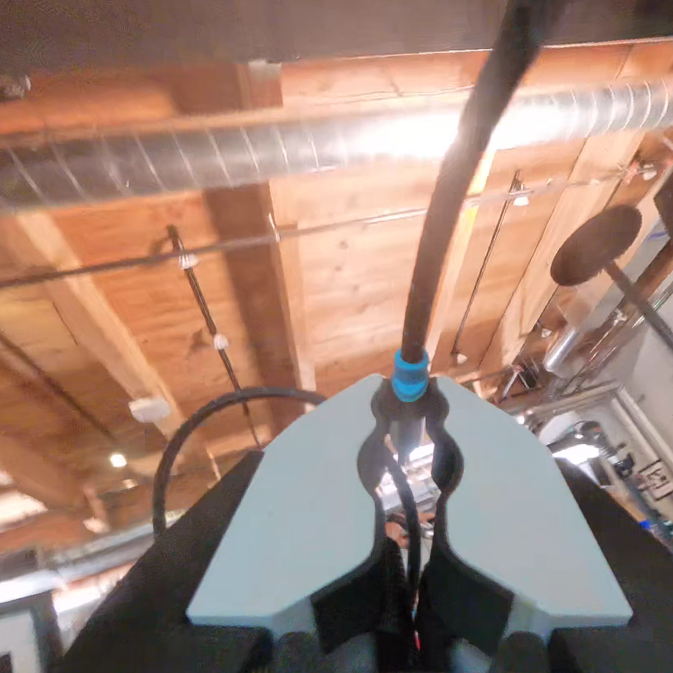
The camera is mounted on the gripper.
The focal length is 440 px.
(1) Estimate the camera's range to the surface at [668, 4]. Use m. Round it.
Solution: 1.89m
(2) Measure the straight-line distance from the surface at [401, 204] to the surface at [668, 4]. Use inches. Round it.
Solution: 71in
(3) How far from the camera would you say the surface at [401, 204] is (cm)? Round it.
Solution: 339cm
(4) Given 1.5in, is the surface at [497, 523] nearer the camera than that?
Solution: No
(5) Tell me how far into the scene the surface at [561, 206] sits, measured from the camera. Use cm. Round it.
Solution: 380cm
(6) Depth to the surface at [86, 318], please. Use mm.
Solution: 2890mm
